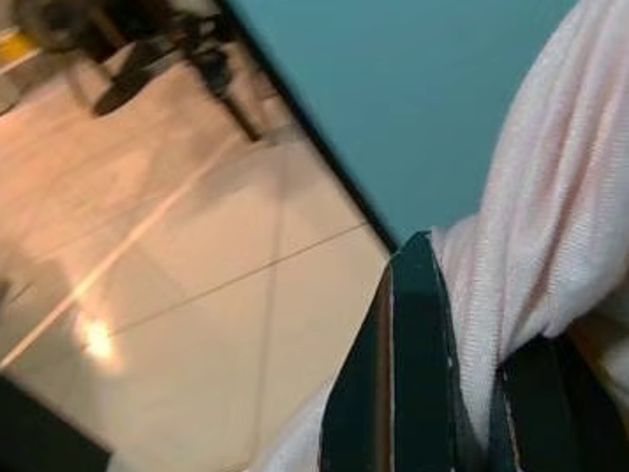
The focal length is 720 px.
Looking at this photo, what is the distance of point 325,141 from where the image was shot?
2.816 feet

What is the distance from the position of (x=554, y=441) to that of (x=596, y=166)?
1.07 inches

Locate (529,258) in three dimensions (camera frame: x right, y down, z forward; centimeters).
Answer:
(2.2, 0.2, 7.3)

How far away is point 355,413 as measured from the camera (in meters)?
0.07

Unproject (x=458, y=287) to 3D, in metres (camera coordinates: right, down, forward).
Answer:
(0.016, 0.006, 0.081)

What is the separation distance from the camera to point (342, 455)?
0.07 metres

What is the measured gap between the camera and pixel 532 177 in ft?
0.24

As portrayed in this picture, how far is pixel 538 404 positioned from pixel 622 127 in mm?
29

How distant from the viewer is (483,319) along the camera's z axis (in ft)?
0.25

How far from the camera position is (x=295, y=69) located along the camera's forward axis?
2.622 ft

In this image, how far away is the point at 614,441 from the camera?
6.9cm

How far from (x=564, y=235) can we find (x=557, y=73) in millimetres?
18

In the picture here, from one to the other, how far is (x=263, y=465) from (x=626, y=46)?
0.293 feet

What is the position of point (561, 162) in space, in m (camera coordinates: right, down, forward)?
(0.025, -0.008, 0.071)

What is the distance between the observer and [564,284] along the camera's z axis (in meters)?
0.07

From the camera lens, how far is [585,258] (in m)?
0.07
